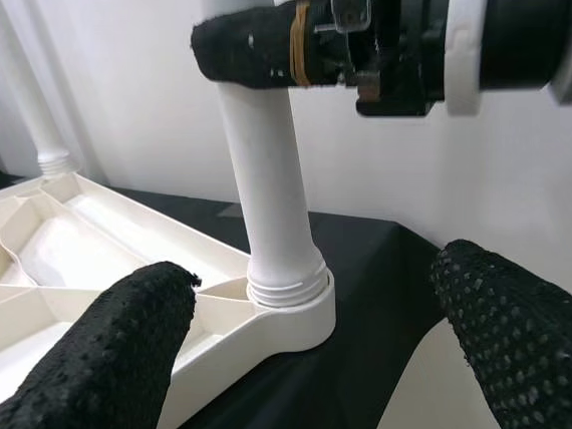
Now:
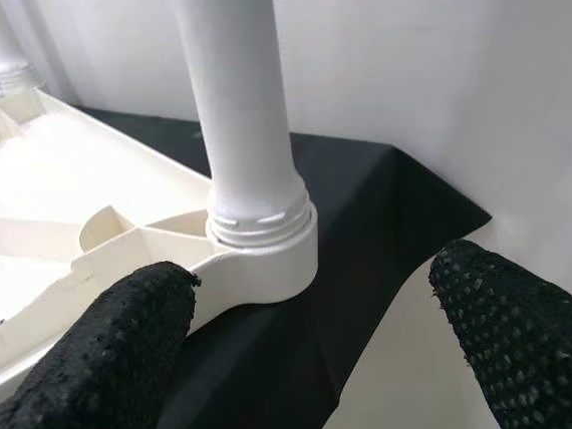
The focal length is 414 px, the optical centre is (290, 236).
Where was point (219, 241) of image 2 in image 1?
[258, 302]
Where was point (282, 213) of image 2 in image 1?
[306, 278]
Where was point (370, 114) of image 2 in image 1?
[370, 189]
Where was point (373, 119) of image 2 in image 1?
[373, 193]
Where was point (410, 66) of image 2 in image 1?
[401, 150]
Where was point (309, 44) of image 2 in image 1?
[315, 133]
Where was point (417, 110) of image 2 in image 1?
[410, 185]
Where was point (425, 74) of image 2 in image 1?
[414, 156]
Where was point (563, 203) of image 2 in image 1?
[541, 259]
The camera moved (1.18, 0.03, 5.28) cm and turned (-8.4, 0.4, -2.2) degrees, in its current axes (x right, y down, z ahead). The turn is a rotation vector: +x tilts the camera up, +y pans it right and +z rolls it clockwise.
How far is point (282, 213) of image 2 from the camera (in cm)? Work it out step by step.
Match in image 1: (306, 278)
Lens distortion: small
Without the rotation = (306, 278) rotated by (8.4, -0.4, 2.2) degrees = (303, 218)
Disparity in x = 303 - 282 = 21 px
Pixels from centre = 303 - 290 = 13 px
Depth = (focal length × move right - pixels from centre × move ahead) / disparity = (414 × 1.18 - 13 × 5.28) / 21 = (488.52 - 68.64) / 21 = 419.88 / 21 = 20.0 cm
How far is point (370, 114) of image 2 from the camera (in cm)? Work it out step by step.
Match in image 1: (370, 189)
Lens distortion: small
Without the rotation = (370, 189) rotated by (8.4, -0.4, 2.2) degrees = (372, 129)
Disparity in y = 129 - 114 = 15 px
Pixels from centre = 129 - 236 = -107 px
Depth = (focal length × move down - pixels from centre × move ahead) / disparity = (414 × 0.03 - (-107) × 5.28) / 15 = (12.42 - (-564.96)) / 15 = 577.38 / 15 = 38.5 cm
